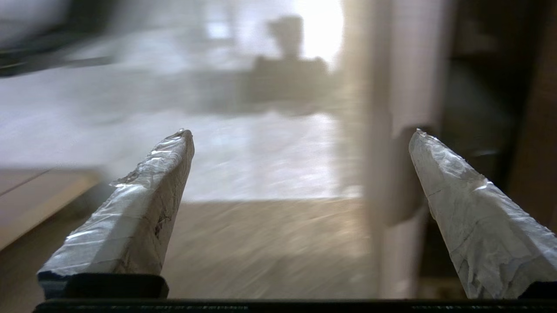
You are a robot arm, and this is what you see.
**So how far away from us is the surface at x=143, y=201 in this picture?**
7.8cm

**So how far away from us is the surface at x=142, y=178 in this picture?**
8.7cm

**So how far away from us is the surface at x=63, y=270 in this picture?**
6.1cm

**So how far away from us is the surface at x=85, y=243 in this picture?**
6.7cm

